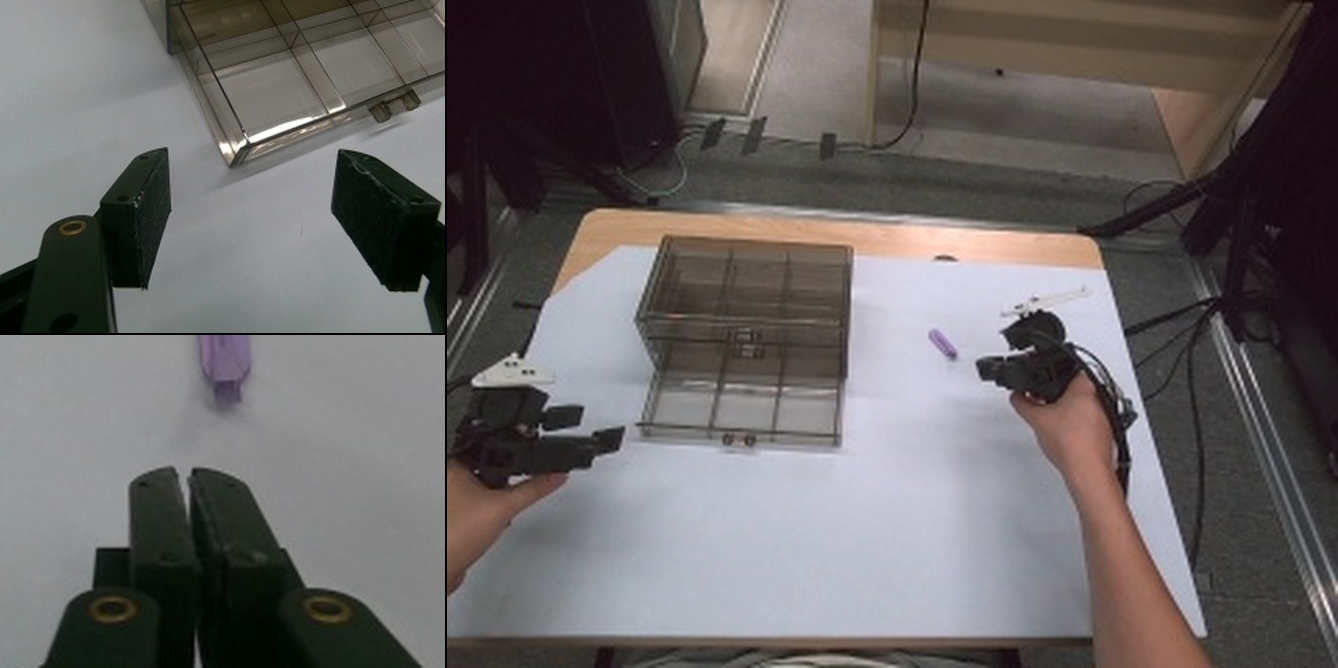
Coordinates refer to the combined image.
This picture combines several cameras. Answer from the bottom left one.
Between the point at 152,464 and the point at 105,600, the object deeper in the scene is the point at 152,464.
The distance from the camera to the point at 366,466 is 17.2 cm.
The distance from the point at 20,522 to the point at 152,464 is 4.3 cm.
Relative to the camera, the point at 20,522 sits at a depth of 16.5 cm.
